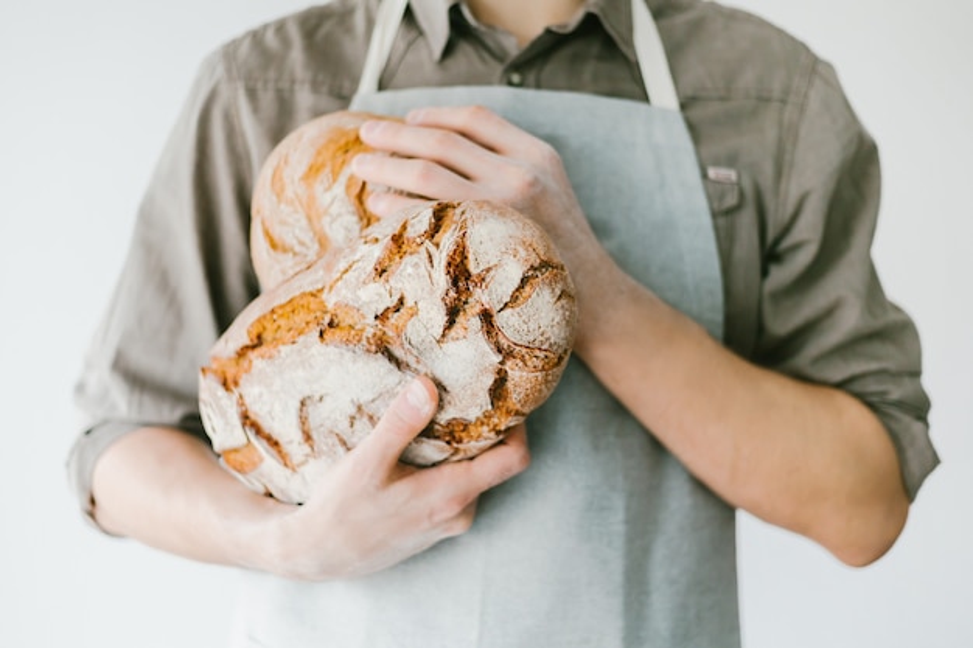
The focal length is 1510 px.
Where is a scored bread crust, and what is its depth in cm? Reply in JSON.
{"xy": [376, 319], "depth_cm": 97.2}
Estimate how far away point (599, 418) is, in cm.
117.6
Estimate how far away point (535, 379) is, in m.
0.972
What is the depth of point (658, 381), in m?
1.142
